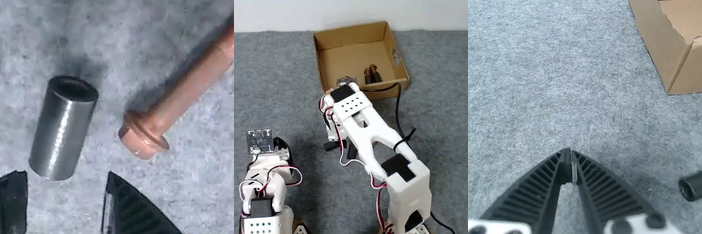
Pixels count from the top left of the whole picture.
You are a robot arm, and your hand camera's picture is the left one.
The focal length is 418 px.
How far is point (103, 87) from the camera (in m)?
0.153
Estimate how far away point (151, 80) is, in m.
0.153
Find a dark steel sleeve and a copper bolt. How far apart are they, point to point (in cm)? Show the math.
Dark steel sleeve: at (63, 126), depth: about 14.1 cm
Copper bolt: at (206, 72), depth: about 14.1 cm
Gap in the image plane: about 5.1 cm
Depth gap = 14.1 - 14.1 = 0.0 cm
Straight-line distance = sqrt(gap in the image plane^2 + depth gap^2) = sqrt(5.1^2 + 0.0^2) = 5.1 cm
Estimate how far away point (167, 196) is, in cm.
18.4
